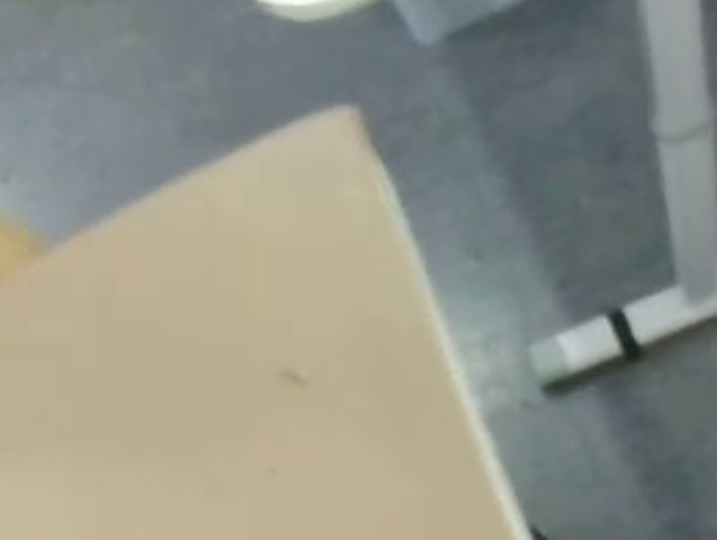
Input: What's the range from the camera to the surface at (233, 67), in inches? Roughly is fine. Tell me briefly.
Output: The camera sees the surface at (233, 67) at a depth of 71 in.
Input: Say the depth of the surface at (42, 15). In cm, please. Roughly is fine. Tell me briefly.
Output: The estimated depth of the surface at (42, 15) from the camera is 201 cm.
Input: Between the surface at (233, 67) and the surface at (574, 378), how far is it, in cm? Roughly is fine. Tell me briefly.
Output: The distance of the surface at (574, 378) from the surface at (233, 67) is about 86 cm.
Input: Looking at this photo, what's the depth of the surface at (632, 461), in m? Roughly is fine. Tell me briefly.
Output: In this image, the depth of the surface at (632, 461) is roughly 1.31 m.
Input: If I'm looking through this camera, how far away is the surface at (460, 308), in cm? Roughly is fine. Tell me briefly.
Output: The surface at (460, 308) has a depth from the camera of 148 cm.
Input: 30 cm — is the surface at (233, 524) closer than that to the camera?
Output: No.
